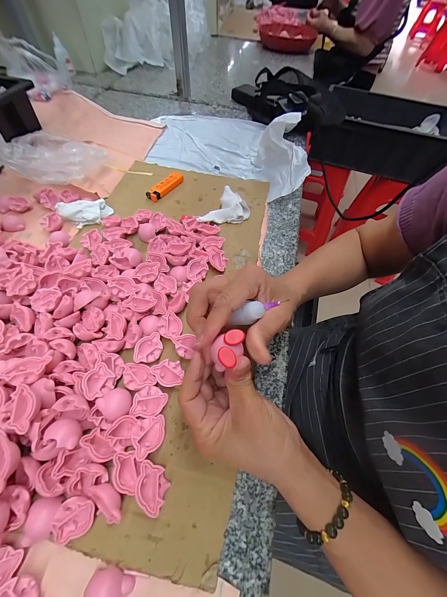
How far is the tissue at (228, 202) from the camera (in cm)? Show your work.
Opposite edges: (229, 186), (198, 221)
Actual span ≈ 7.7 cm
Span in pixels = sqrt((229 - 198)^2 + (221 - 186)^2) = 47 px
Focal length ≈ 240 px
Distance = focal length * actual span / span in pixels = 240 * 7.7 / 47 = 39.3 cm
